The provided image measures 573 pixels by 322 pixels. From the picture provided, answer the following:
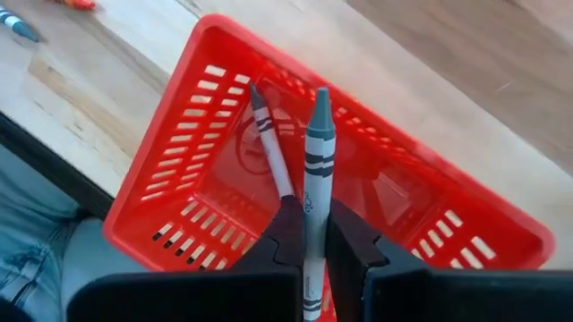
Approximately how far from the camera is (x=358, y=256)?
0.064 meters

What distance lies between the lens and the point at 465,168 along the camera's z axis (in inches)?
6.09

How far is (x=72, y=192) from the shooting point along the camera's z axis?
0.668 feet

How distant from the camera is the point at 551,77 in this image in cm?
13.8

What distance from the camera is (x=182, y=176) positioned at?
0.157m

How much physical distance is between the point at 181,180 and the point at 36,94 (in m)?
0.126

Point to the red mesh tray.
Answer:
(179,187)

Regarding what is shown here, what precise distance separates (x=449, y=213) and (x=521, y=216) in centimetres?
5.1

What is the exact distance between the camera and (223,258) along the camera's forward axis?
15.8 cm

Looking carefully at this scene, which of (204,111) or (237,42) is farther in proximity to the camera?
(204,111)

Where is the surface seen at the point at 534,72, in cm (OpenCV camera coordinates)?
(11.7, -4.3, 13.9)

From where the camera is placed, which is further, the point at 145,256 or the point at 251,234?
the point at 251,234

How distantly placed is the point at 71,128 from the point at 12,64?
0.176 ft

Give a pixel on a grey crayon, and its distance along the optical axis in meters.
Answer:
[315, 153], 0.080 meters

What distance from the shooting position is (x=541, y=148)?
14.6 centimetres

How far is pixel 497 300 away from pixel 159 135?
0.120m

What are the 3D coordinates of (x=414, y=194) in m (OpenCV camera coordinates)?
(0.068, 0.019, 0.159)

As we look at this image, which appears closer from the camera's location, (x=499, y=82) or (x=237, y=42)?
(x=237, y=42)

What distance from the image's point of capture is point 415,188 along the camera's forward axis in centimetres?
15.9
